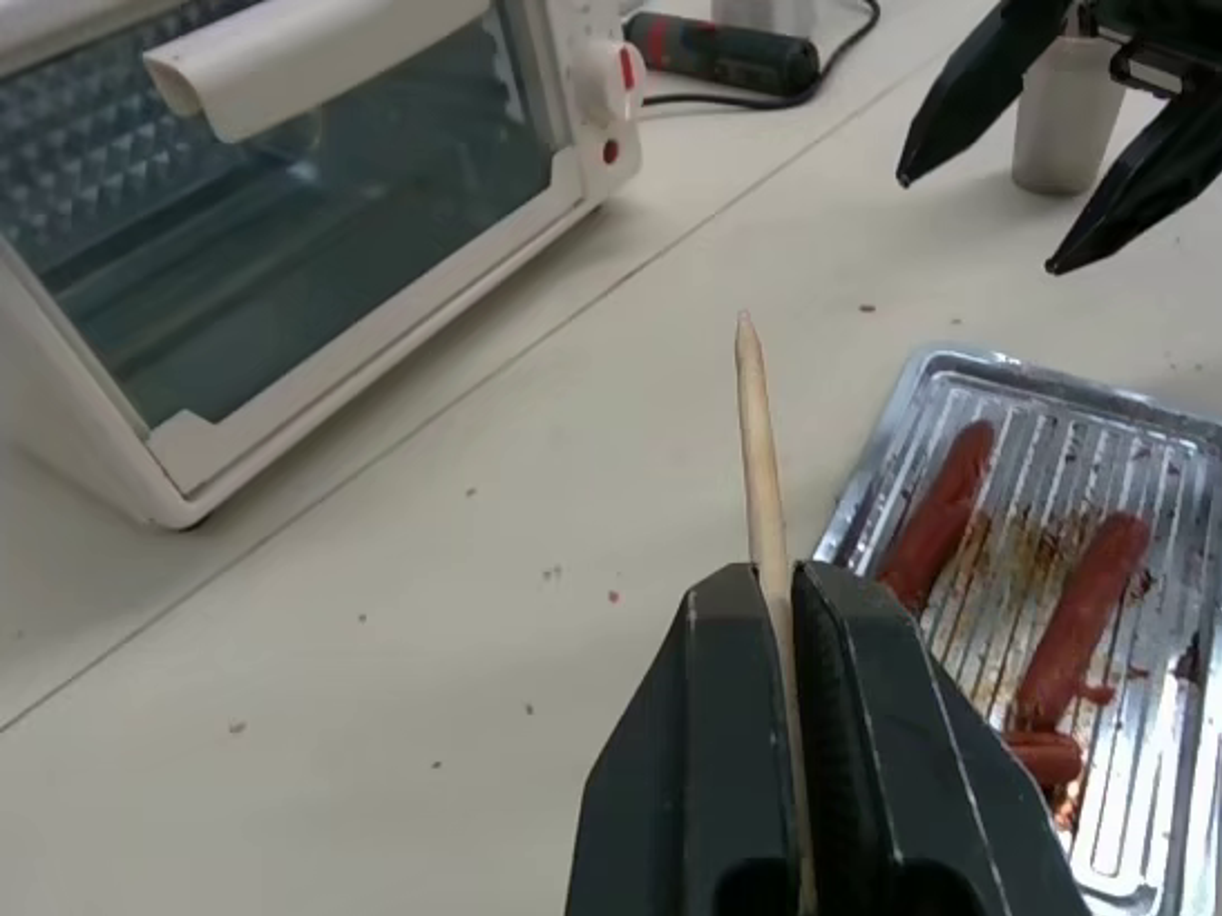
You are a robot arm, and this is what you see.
If the tray located at (1084, 447) were pushed to the left in the image, would it end up nearer the photo's centre?
Answer:
yes
Starting your eye at the wooden skewer located at (756, 434) in the image and moving it to the sausage located at (1095, 586), does your gaze move right or left?
Answer:
right
If the robot visits the wooden skewer located at (756, 434) first and then the sausage located at (1095, 586), which way does it travel between them, right or left?
Answer:
right
At a constant speed, which of the sausage located at (1095, 586) or the wooden skewer located at (756, 434) would the camera reach sooner if heading straight for it?
Answer:
the wooden skewer
